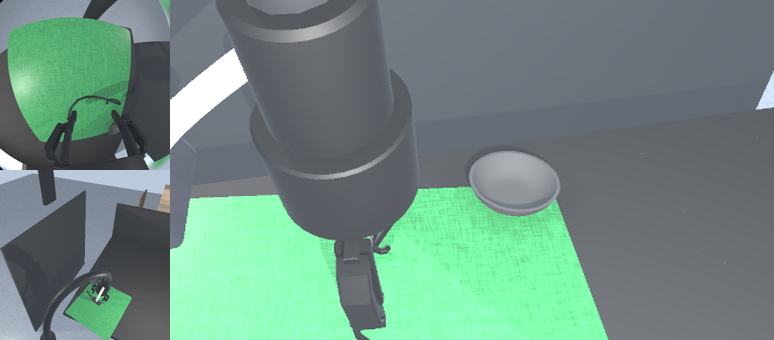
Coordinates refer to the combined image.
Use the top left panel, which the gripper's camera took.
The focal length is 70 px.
Input: Along the approach direction, how far must the gripper still advance to reach the bowl at (114, 129)? Roughly is fine.
Output: Approx. 8 cm
Input: side-to-side offset of the bowl at (114, 129) from fingertips
Roughly is fine.
Output: 10 cm to the right
